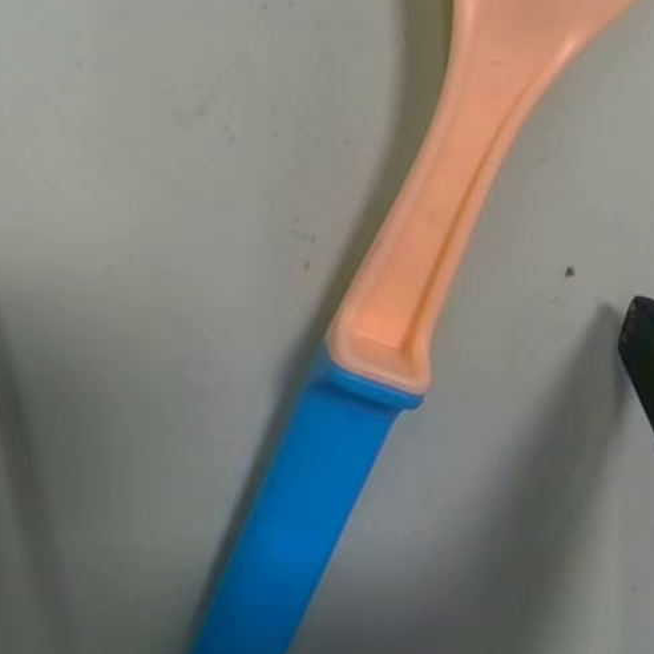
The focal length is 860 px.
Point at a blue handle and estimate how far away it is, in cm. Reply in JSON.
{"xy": [348, 407], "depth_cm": 12.2}
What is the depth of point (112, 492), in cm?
14.0
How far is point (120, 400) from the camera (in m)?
0.135
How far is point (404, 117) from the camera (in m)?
0.123
